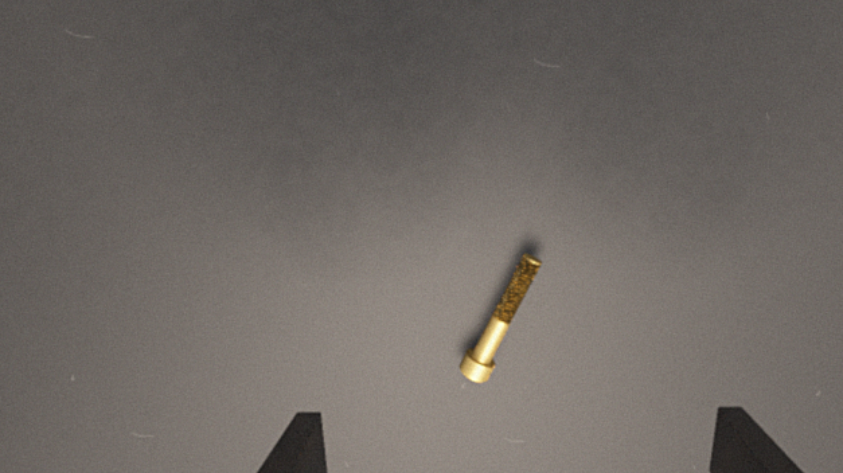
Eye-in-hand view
Input: What's the spacing between the jaw tips and the bolt?
Output: approximately 6.9 cm
Input: left or right for point (538, 336)
Output: right
Input: To aim at point (764, 153), where should the TCP go, across and up or down?
Output: 9.5 cm to the right / 6.1 cm up
Input: How far does the hand need to go straight ahead to be even with point (764, 153)?
Output: approximately 8.2 cm
Input: how far is point (538, 336) in front of gripper along the direction its pointing
Output: approximately 7.9 cm
